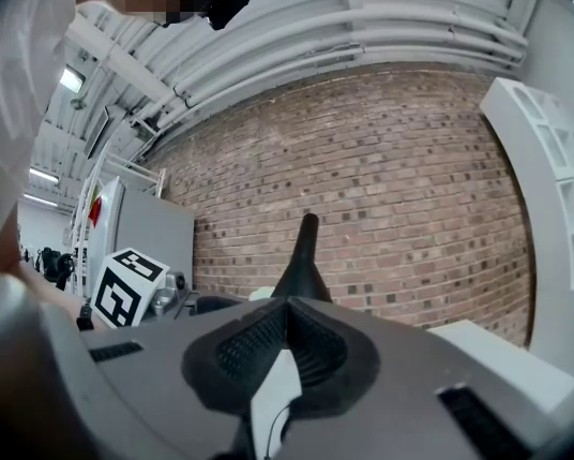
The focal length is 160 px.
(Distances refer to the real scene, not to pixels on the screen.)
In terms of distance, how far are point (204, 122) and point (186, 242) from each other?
1201mm

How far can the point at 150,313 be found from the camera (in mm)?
127

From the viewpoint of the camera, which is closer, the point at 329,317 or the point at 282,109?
the point at 329,317

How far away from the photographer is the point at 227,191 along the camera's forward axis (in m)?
1.03

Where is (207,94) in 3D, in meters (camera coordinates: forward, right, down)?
(0.995, -0.674, -1.105)

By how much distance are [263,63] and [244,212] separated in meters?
1.11

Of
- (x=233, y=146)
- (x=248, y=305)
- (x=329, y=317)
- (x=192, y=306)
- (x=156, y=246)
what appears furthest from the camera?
(x=233, y=146)

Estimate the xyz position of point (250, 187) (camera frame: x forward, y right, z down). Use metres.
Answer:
(0.972, -0.233, -0.266)

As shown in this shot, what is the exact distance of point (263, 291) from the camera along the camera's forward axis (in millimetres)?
598

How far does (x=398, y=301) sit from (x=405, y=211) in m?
0.42

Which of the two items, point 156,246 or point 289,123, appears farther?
point 289,123

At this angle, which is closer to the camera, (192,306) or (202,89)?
(192,306)

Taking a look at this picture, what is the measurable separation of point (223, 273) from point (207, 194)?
0.58m

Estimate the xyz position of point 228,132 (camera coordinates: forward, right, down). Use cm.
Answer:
(113.0, -48.0, -78.4)

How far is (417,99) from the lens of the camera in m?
0.67

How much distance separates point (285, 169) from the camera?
90.7 cm

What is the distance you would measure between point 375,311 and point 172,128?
2466 mm

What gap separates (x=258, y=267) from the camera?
0.88 meters

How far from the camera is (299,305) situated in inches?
4.04

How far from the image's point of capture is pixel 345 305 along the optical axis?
0.71 m

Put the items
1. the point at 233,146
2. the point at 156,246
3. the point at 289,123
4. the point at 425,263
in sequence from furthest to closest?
1. the point at 233,146
2. the point at 289,123
3. the point at 156,246
4. the point at 425,263

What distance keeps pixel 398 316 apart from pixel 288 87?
1.67m

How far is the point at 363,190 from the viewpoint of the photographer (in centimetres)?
74.7
